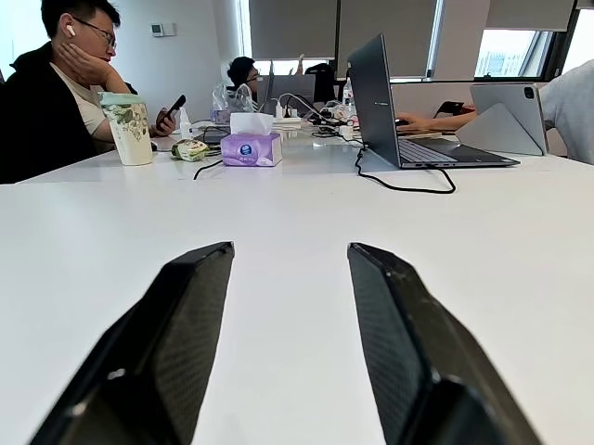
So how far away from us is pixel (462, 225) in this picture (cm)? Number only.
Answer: 34.8
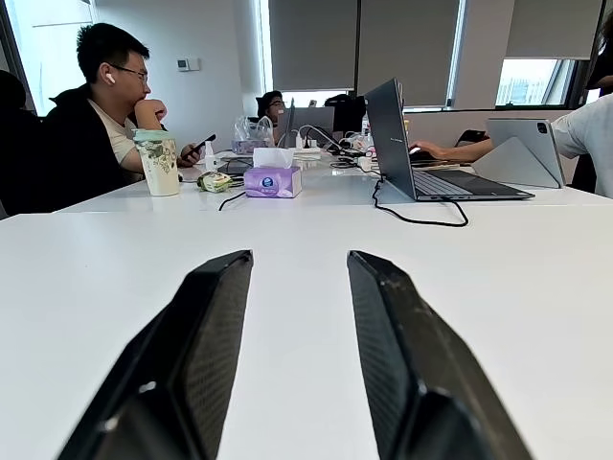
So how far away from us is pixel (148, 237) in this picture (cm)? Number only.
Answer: 47.0
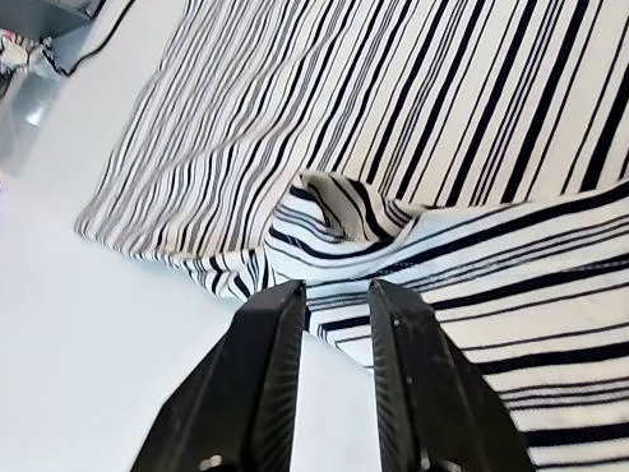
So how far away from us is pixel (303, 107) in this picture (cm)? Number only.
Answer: 22.0
